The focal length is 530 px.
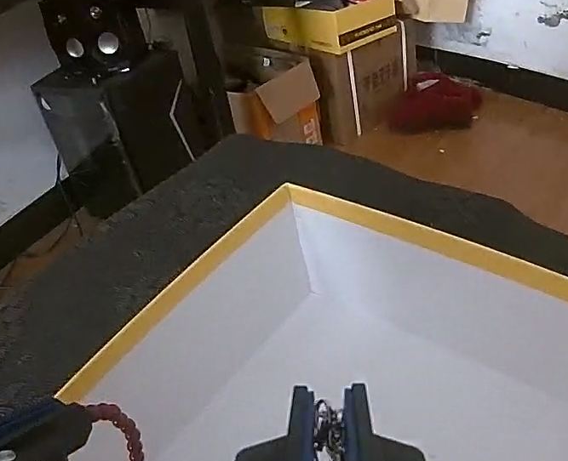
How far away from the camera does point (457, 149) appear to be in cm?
133.6

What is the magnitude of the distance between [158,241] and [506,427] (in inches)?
14.22

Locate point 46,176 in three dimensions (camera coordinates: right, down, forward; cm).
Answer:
(-65.2, -15.7, 132.3)

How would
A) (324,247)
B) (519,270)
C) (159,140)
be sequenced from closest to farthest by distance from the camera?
(519,270) → (324,247) → (159,140)

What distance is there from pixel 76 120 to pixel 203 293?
94.2 cm

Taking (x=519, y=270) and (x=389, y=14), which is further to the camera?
(x=389, y=14)

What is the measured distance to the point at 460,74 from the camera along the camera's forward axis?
160.2 cm

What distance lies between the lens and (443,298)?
31.5cm

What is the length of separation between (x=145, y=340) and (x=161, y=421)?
0.219 feet

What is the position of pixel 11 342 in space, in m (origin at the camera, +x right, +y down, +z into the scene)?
(-0.262, 0.100, 0.442)

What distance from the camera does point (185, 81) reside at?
1102 mm

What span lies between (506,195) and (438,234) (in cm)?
98.3

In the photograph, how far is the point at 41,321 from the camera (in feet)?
1.497

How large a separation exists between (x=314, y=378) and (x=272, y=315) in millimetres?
59

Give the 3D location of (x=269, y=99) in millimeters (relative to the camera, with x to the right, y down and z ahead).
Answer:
(-36, -301, 1170)

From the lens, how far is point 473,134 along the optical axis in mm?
1374

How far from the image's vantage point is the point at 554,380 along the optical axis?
28.6cm

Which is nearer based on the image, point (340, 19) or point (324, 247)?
point (324, 247)

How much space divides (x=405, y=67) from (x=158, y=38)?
2.315 feet

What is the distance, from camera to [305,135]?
4.330 feet

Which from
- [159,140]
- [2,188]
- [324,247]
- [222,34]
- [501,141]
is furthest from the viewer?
[222,34]

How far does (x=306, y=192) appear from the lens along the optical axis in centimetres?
34.3

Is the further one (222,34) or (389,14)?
(222,34)
